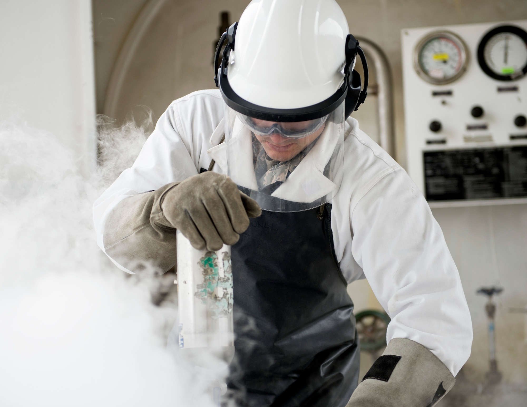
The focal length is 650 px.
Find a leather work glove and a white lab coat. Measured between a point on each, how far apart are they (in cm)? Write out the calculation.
Leather work glove: pixel (208, 210), depth ~ 112.1 cm
White lab coat: pixel (356, 222), depth ~ 136.9 cm
Offset across the image ~ 29.3 cm
Depth offset = 136.9 - 112.1 = 24.8 cm
Straight-line distance = sqrt(offset across the image**2 + depth offset**2) = sqrt(29.3**2 + 24.8**2) = 38.4 cm
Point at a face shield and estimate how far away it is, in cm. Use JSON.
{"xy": [286, 158], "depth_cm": 132.8}
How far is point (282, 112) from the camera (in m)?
1.190
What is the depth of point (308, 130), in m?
1.263
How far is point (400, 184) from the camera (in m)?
1.365
